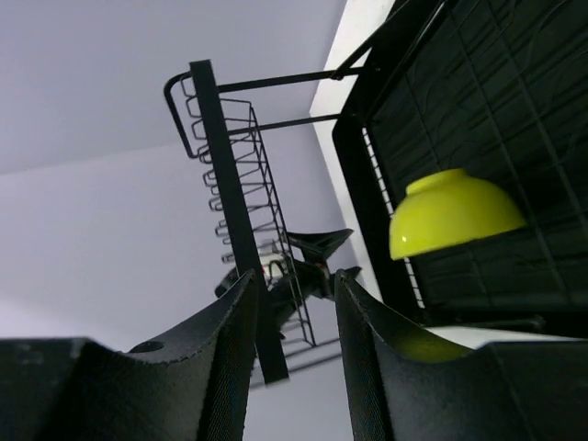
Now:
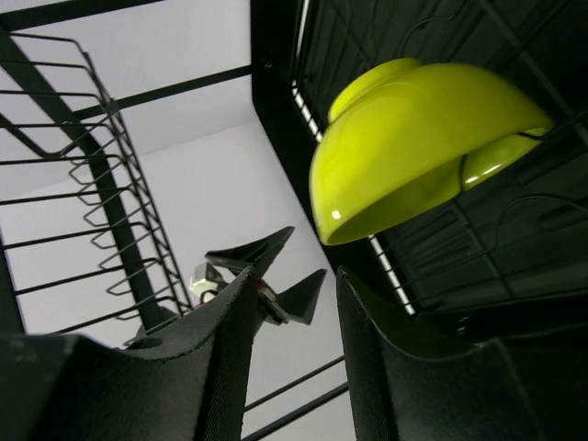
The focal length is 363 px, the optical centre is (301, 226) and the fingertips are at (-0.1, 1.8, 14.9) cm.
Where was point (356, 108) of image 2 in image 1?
[427, 195]
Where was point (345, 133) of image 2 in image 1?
[418, 208]
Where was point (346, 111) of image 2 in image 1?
[420, 193]
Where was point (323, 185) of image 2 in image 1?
[400, 233]
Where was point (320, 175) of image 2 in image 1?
[397, 229]
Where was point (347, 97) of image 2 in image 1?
[421, 184]
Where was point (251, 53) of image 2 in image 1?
[342, 108]
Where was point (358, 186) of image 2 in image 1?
[421, 241]
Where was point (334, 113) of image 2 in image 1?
[410, 190]
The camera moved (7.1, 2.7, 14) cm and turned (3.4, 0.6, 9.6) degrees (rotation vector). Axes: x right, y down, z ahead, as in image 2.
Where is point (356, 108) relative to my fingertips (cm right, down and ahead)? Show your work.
Same point in image 1: (427, 195)
Lens distortion: small
Without the rotation = (427, 195) rotated by (-3.4, -0.6, -9.6) degrees = (417, 197)
Parallax in y = 197 - 108 = 89 px
Pixels from centre = 197 - 226 = -29 px
Depth = (focal length · move down - pixels from centre · move ahead) / parallax = (363 · 2.7 - (-29) · 14) / 89 = (980.1 - (-406)) / 89 = 1386.1 / 89 = 15.6 cm
Right of the camera = (x - centre x) · depth / focal length = (356 - 301) · 15.6 / 363 = 2.4 cm
Down from the camera = (y - centre y) · depth / focal length = (108 - 226) · 15.6 / 363 = -5.1 cm
Offset = (right, down, depth) - fingertips = (2.4, -5.1, 15.6) - (-0.1, 1.8, 14.9) = (2.5, -6.9, 0.7) cm
Between the fingers? no
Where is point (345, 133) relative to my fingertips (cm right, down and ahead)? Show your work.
Same point in image 1: (418, 208)
Lens distortion: small
Without the rotation = (418, 208) rotated by (-3.4, -0.6, -9.6) degrees = (411, 211)
Parallax in y = 211 - 133 = 78 px
Pixels from centre = 211 - 226 = -15 px
Depth = (focal length · move down - pixels from centre · move ahead) / parallax = (363 · 2.7 - (-15) · 14) / 78 = (980.1 - (-210)) / 78 = 1190.1 / 78 = 15.3 cm
Right of the camera = (x - centre x) · depth / focal length = (345 - 301) · 15.3 / 363 = 1.9 cm
Down from the camera = (y - centre y) · depth / focal length = (133 - 226) · 15.3 / 363 = -3.9 cm
Offset = (right, down, depth) - fingertips = (1.9, -3.9, 15.3) - (-0.1, 1.8, 14.9) = (2.0, -5.7, 0.4) cm
Between the fingers? no
